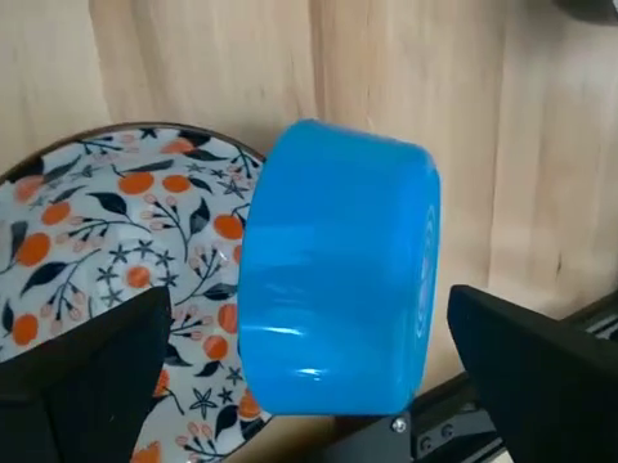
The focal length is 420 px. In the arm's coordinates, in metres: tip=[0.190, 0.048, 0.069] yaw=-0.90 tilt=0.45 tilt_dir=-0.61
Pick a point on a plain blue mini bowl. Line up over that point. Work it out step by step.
Plain blue mini bowl: pixel (337, 278)
Spot straight below the gripper: (306, 302)
Offset right in the picture ≈ 0.008 m
Offset up in the picture ≈ 0.007 m
Picture right, in the arm's axes = (cos(yaw), sin(yaw)) = (cos(-0.90), sin(-0.90)) = (0.622, -0.783)
Picture up, in the arm's axes = (-sin(yaw), cos(yaw)) = (0.783, 0.622)
Move = offset right * picture right + offset up * picture up = 0.008 * (0.622, -0.783) + 0.007 * (0.783, 0.622) = (0.010, -0.002) m
New position = tip + move = (0.190, 0.048) + (0.010, -0.002) = (0.200, 0.046) m
Distance to move = sqrt(0.010^2 + (-0.002)^2) = 0.010 m
Lined up before moving (within 0.02 m)? 0.010 < 0.02, so yes
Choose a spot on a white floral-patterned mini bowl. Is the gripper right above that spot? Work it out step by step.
White floral-patterned mini bowl: pixel (108, 220)
Spot straight below the gripper: (306, 302)
Offset right in the picture ≈ -0.046 m
Offset up in the picture ≈ 0.015 m
Picture right, in the arm's axes = (cos(yaw), sin(yaw)) = (cos(-0.90), sin(-0.90)) = (0.622, -0.783)
Picture up, in the arm's axes = (-sin(yaw), cos(yaw)) = (0.783, 0.622)
Move = offset right * picture right + offset up * picture up = -0.046 * (0.622, -0.783) + 0.015 * (0.783, 0.622) = (-0.017, 0.045) m
New position = tip + move = (0.190, 0.048) + (-0.017, 0.045) = (0.173, 0.093) m
Distance to move = sqrt((-0.017)^2 + 0.045^2) = 0.048 m
Lined up (within 0.02 m)? 0.048 >= 0.02, so no
